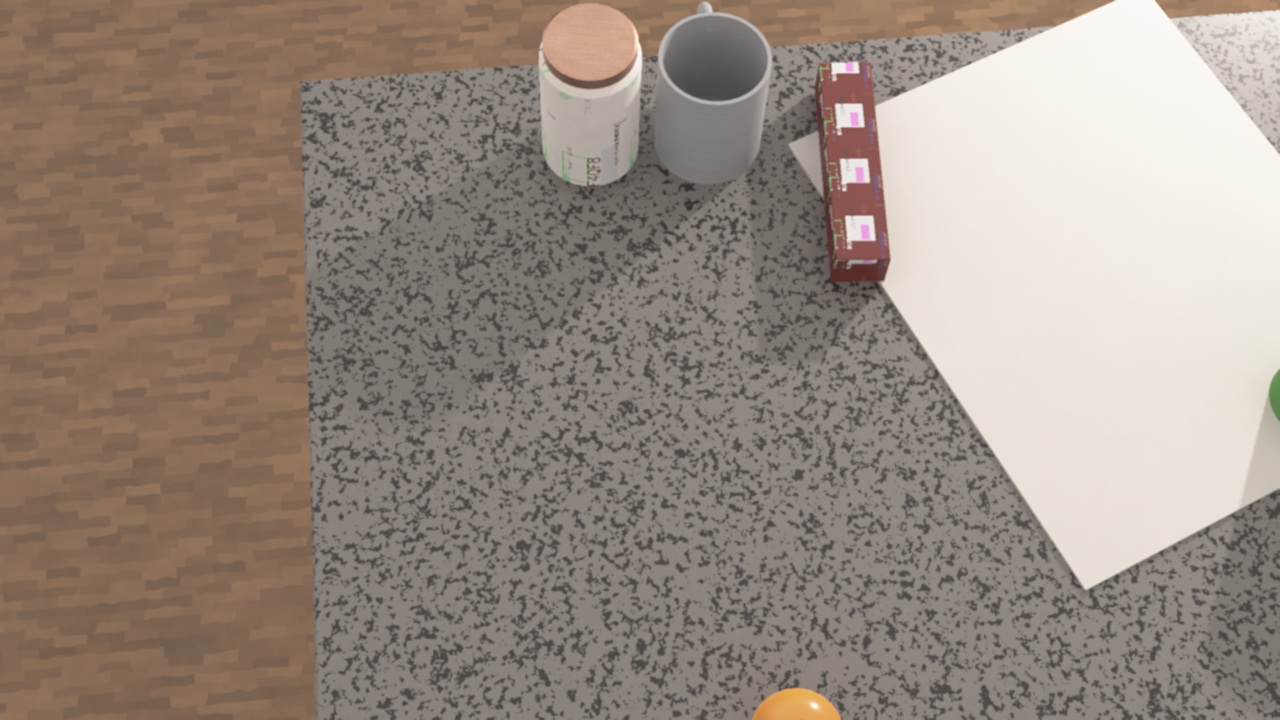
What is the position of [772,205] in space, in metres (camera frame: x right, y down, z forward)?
(0.106, -0.124, 1.436)

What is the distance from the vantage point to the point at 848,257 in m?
1.37

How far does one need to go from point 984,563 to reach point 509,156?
49.8 cm

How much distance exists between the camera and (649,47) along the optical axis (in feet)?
8.27

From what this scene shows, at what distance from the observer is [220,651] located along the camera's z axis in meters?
2.11

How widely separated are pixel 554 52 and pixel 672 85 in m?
0.10

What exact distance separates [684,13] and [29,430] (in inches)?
41.64

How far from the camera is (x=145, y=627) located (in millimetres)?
2118

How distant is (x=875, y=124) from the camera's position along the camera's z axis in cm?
142.8

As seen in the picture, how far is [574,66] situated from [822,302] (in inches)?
10.58

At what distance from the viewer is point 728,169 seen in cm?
143.0

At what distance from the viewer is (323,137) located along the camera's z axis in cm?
145.6

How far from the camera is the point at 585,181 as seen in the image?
56.20 inches

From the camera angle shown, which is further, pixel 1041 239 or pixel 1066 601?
pixel 1041 239

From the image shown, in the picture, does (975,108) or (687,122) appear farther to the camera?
(975,108)

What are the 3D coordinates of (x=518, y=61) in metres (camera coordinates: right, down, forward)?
(-0.170, -0.418, 2.504)

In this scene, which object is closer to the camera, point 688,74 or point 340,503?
point 340,503

